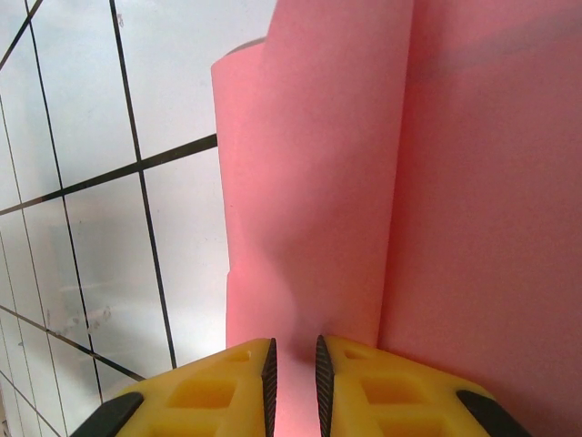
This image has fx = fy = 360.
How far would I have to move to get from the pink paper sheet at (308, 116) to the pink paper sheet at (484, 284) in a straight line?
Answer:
Approx. 5.1 cm.
